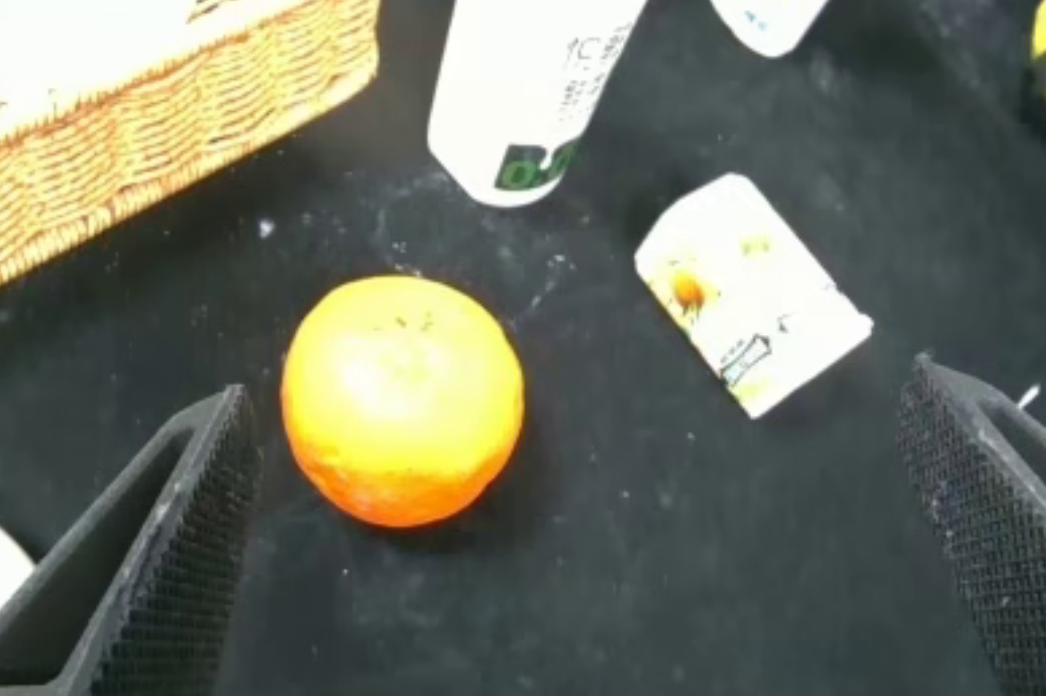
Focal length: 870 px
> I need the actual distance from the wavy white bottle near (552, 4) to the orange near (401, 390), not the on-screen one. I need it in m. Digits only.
0.127
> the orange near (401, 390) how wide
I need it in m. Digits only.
0.067
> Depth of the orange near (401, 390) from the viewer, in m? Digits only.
0.232
